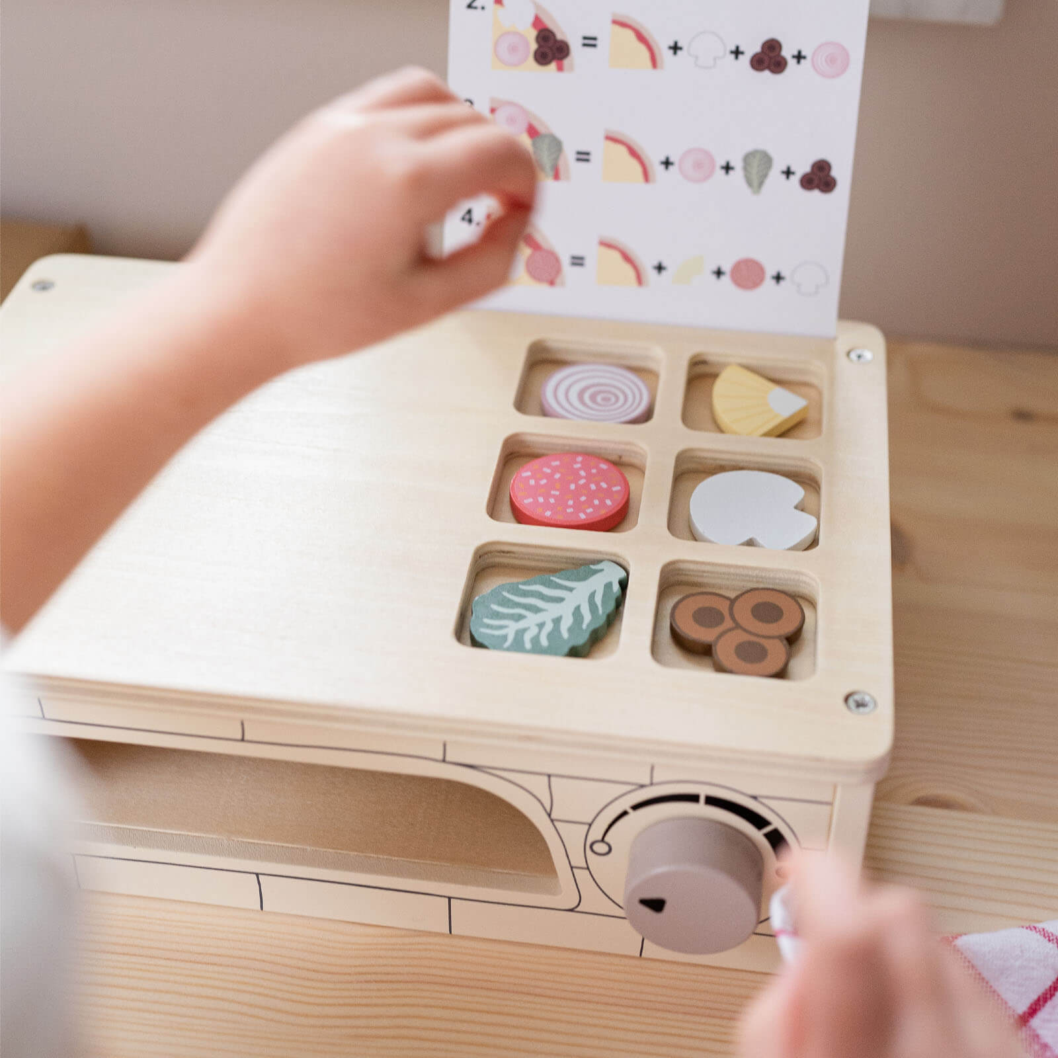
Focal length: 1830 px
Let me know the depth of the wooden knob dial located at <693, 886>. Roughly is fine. 44 cm
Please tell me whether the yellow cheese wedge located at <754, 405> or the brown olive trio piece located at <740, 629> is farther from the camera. The yellow cheese wedge
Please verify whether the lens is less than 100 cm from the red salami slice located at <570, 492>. Yes
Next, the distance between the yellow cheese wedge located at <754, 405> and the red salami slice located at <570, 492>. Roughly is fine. 7 cm
